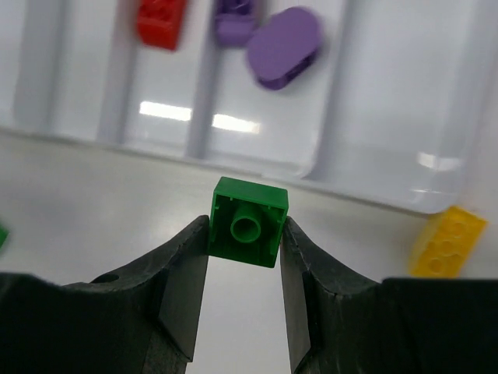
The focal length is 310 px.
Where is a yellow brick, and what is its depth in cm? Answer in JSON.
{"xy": [443, 247], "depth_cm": 23.2}
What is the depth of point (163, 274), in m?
0.078
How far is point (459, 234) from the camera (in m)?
0.230
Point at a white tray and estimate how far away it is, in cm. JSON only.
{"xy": [376, 125], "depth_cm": 25.5}
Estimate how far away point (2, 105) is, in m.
0.303
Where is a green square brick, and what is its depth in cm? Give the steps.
Location: (247, 210)
Endpoints: (238, 261), (254, 183)
Size in pixels = √((254 − 238)² + (261 − 183)²) = 80 px
True size ≈ 3.8 cm
Distance = focal length × true size / size in pixels = 310 × 3.8 / 80 = 14.7 cm
